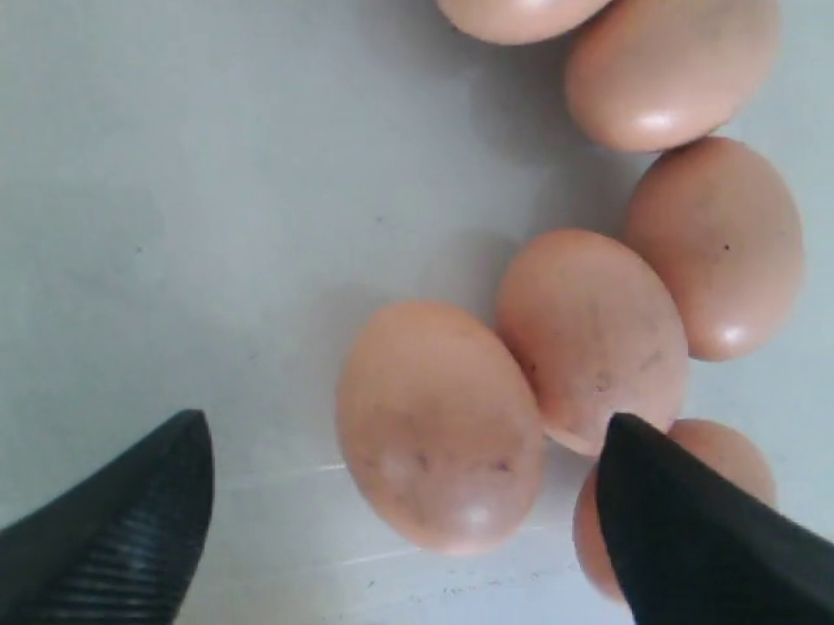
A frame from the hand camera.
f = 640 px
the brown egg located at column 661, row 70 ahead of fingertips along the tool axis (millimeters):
41
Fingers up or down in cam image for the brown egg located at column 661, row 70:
up
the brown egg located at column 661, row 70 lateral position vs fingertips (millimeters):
right 53
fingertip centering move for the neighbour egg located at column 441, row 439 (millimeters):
right 5; up 3
